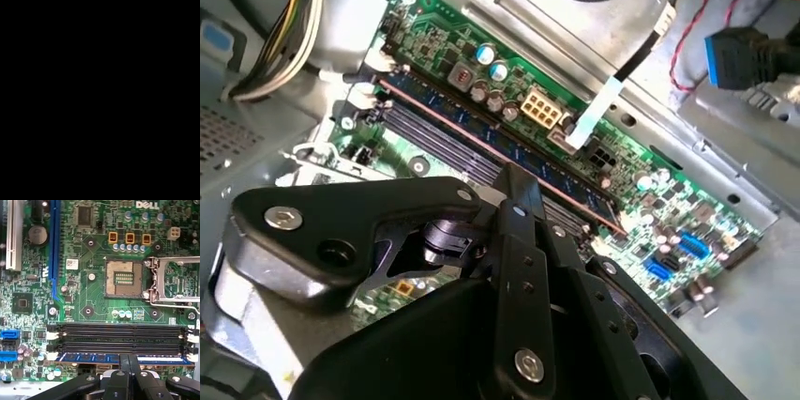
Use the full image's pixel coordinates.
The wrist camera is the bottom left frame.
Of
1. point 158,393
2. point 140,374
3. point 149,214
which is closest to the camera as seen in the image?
point 158,393

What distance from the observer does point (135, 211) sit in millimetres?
209

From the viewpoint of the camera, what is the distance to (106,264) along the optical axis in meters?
0.210

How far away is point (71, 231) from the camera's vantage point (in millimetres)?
211

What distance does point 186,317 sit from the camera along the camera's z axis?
8.25 inches

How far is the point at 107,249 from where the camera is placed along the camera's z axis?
210mm

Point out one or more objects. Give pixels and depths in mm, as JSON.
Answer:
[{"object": "cpu socket", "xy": [124, 279], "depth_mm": 209}, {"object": "ram", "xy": [95, 358], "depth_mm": 196}]

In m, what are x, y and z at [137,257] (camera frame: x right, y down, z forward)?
(0.042, -0.048, 0.209)

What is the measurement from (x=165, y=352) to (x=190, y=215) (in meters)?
0.158

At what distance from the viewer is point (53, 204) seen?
0.659 ft

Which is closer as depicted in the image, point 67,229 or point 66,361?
point 66,361

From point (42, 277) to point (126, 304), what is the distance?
0.319ft

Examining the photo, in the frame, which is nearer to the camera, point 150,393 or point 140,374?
point 150,393

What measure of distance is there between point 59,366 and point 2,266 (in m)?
0.124

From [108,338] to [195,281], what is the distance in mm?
120

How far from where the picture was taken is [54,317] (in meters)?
0.213

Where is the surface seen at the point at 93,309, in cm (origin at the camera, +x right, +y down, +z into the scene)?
(-0.7, 1.1, 21.2)

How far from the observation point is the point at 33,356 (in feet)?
0.698
